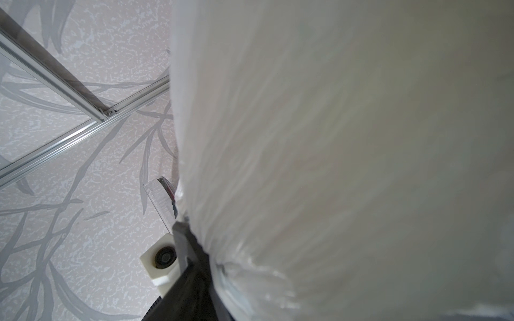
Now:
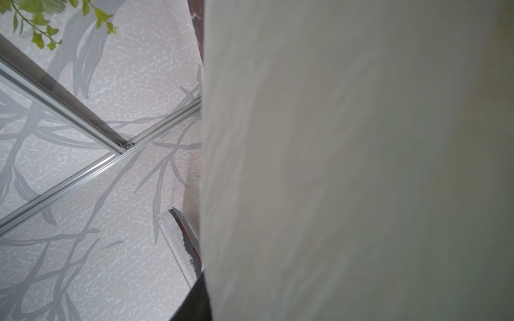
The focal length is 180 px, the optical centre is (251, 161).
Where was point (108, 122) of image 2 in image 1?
[87, 84]
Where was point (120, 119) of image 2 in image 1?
[99, 81]
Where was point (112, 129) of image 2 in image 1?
[91, 92]
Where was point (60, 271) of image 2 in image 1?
[42, 241]
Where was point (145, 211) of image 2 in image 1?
[131, 181]
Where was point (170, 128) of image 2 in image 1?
[156, 96]
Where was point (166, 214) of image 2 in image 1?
[154, 183]
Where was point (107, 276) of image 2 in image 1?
[94, 246]
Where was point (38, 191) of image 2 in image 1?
[10, 158]
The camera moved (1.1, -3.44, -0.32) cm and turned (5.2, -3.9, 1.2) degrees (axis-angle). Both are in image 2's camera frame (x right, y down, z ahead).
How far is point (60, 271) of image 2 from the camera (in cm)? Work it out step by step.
Match in image 1: (42, 241)
Lens distortion: small, but non-square pixels can throw off triangulation
Depth: about 56.1 cm
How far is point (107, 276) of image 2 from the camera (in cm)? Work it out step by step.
Match in image 1: (94, 246)
Lens distortion: small, but non-square pixels can throw off triangulation
Depth: about 56.3 cm
